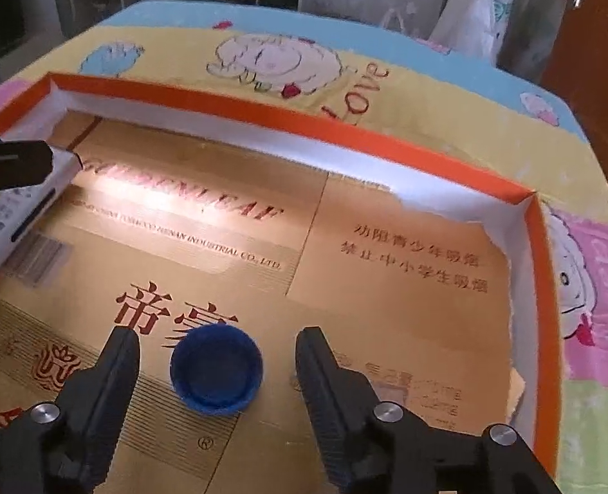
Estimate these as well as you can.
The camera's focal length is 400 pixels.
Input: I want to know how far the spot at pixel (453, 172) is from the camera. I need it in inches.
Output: 7.5in
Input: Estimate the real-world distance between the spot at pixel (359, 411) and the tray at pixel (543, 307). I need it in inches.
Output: 4.5in
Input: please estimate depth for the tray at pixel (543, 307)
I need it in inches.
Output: 5.9in
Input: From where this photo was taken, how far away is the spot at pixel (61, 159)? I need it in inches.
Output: 6.5in
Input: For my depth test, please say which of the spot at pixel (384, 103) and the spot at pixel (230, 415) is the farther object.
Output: the spot at pixel (384, 103)
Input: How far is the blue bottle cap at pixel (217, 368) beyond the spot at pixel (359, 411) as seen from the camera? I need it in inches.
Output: 1.7in
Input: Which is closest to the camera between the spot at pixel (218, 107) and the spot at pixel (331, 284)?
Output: the spot at pixel (331, 284)
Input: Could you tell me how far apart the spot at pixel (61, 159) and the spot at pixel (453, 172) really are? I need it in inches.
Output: 7.7in
